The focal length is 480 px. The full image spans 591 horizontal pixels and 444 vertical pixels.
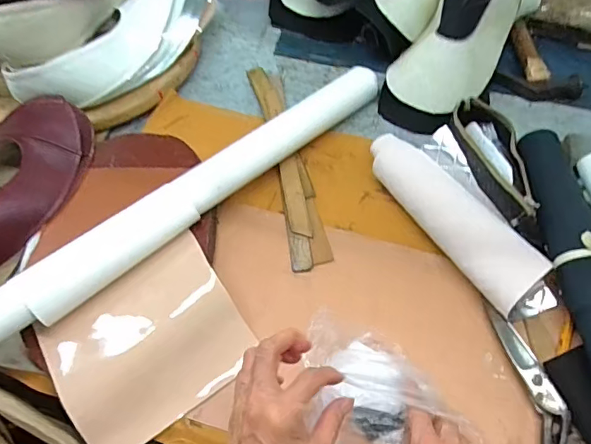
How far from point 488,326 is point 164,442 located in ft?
1.062

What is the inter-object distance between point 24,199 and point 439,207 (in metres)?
0.455

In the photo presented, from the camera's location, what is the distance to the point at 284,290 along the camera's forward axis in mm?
502

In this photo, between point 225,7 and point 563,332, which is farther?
point 225,7

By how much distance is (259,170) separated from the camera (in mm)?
568

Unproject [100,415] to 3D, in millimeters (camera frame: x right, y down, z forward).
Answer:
(-175, 174, 434)

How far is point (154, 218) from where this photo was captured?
0.494 metres

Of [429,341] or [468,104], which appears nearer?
[429,341]

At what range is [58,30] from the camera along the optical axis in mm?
622

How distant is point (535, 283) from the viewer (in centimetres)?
44.7

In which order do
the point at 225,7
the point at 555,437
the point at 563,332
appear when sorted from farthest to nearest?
the point at 225,7
the point at 563,332
the point at 555,437

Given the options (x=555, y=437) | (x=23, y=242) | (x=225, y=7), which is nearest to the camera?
(x=555, y=437)

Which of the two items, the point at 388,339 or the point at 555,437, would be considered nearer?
the point at 555,437

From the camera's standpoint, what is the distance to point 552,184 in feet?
1.636

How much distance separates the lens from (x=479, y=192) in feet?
1.713

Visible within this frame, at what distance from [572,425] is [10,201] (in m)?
0.591

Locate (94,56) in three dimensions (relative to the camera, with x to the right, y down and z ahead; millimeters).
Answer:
(-271, -224, 652)

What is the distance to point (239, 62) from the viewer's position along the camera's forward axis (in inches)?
28.58

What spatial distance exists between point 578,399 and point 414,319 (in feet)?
0.514

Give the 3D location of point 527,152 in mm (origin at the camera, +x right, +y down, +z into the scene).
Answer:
(256, -77, 532)

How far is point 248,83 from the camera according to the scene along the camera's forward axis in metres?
0.697

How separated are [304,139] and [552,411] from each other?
1.264 feet
